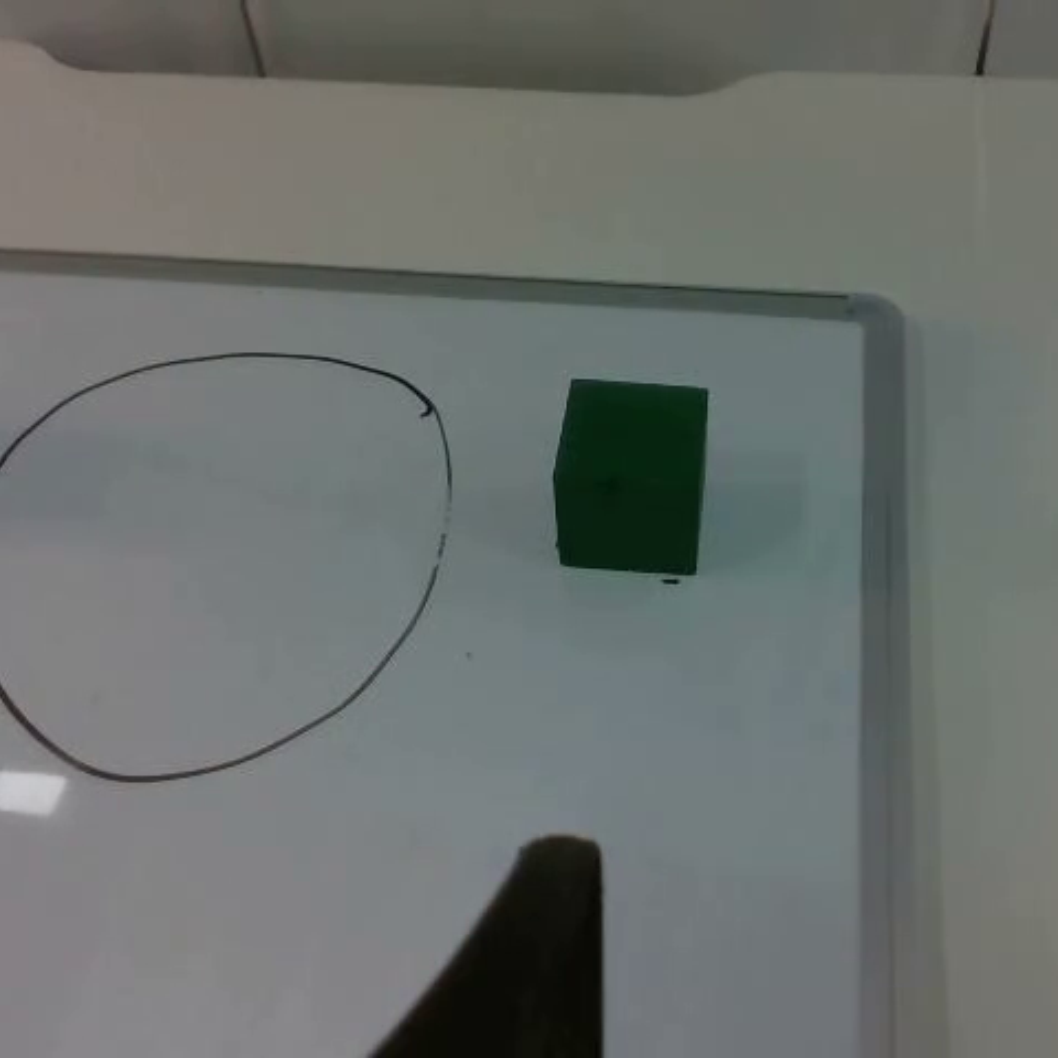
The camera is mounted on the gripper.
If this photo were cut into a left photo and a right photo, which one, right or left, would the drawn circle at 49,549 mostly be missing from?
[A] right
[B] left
A
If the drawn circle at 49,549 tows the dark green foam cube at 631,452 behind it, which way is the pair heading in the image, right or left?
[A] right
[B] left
B
